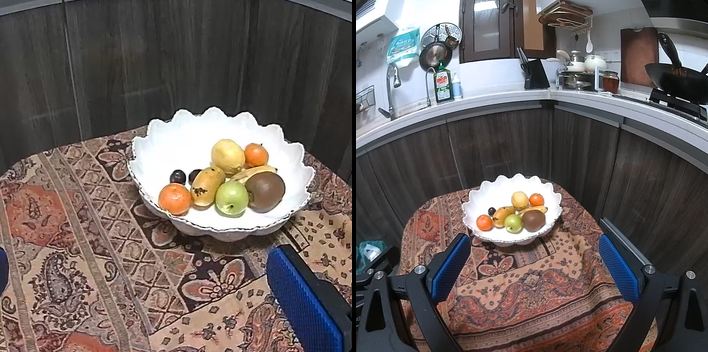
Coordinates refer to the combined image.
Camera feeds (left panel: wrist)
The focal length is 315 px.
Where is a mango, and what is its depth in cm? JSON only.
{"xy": [208, 186], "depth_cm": 43.8}
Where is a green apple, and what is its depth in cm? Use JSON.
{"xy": [232, 199], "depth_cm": 42.5}
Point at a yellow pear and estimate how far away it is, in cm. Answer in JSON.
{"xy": [227, 155], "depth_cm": 49.0}
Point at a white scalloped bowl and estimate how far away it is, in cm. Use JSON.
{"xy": [290, 163], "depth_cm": 47.8}
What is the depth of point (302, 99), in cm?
61.1
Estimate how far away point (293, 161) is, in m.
0.473
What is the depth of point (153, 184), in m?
0.484
